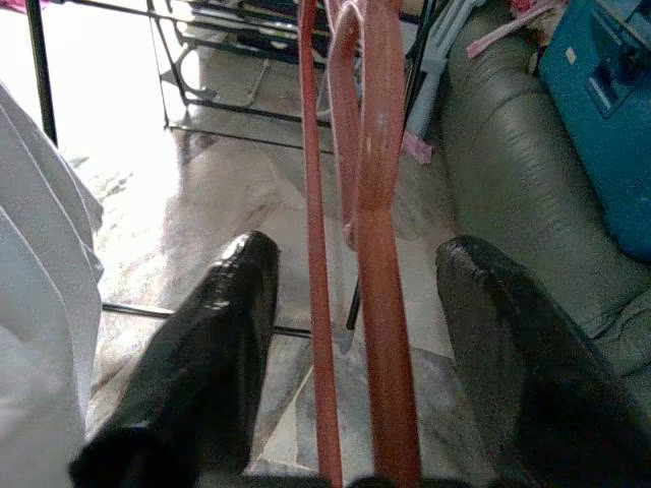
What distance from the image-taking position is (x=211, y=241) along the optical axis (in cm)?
96.0

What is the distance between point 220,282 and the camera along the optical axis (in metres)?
0.074

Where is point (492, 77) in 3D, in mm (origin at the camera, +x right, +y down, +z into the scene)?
(370, -358, 903)

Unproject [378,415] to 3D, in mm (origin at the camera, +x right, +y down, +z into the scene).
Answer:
(9, 31, 72)

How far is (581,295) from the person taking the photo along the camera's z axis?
1.800 feet

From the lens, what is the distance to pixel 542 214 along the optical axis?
0.662 metres

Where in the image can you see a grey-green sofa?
(508, 173)

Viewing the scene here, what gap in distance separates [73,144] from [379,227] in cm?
118.6

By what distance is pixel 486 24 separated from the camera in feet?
3.467

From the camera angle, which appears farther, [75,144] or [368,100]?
[75,144]

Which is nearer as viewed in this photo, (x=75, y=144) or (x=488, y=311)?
(x=488, y=311)

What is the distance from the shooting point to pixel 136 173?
1024mm

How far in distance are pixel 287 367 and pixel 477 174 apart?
0.557m

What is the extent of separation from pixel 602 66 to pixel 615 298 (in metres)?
0.386

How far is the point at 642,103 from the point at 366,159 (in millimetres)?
648

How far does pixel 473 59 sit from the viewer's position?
39.46 inches

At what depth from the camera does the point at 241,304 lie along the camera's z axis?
0.229 feet

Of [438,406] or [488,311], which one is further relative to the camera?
[438,406]

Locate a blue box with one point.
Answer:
(600, 90)
